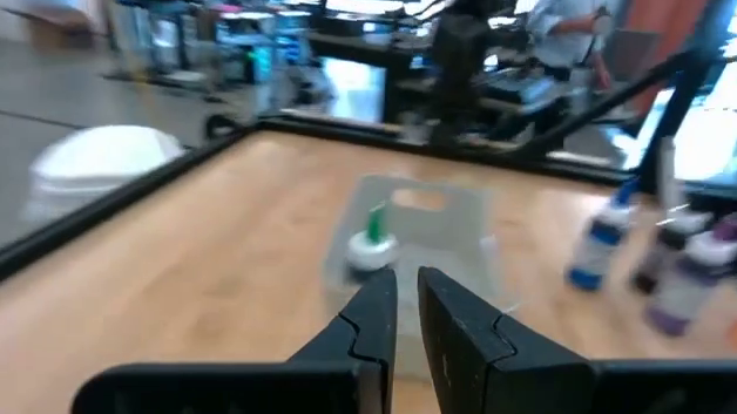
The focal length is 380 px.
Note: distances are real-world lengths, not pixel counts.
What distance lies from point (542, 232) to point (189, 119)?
346.8 centimetres

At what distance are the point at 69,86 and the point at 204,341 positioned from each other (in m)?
4.875

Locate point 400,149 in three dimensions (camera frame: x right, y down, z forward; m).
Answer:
(0.062, -0.109, 0.726)

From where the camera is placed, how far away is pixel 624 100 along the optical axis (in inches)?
23.57

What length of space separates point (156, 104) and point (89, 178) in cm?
307.1

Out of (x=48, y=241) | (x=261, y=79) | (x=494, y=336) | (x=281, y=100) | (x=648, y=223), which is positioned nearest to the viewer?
(x=494, y=336)

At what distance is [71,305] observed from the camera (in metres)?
0.318

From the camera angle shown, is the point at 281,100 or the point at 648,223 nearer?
the point at 648,223

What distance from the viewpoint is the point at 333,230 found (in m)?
0.458

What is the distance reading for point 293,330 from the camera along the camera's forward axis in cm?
31.7

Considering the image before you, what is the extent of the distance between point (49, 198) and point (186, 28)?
3.645 meters

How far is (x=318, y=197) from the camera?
52.8 cm

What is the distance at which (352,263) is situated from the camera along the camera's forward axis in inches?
10.43

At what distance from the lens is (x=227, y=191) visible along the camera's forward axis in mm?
519

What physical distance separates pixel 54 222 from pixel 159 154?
0.790m

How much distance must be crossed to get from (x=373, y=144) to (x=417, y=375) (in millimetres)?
518

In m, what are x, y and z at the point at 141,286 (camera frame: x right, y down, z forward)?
(-0.208, 0.073, 0.345)

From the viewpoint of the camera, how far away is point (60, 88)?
3806 mm

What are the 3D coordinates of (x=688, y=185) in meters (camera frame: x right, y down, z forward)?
(0.563, -0.037, 0.662)

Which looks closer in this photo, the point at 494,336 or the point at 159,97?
the point at 494,336

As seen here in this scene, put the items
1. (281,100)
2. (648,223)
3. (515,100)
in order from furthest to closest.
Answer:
1. (281,100)
2. (515,100)
3. (648,223)

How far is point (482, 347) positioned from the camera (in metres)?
0.063

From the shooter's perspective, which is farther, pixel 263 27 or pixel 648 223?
pixel 263 27
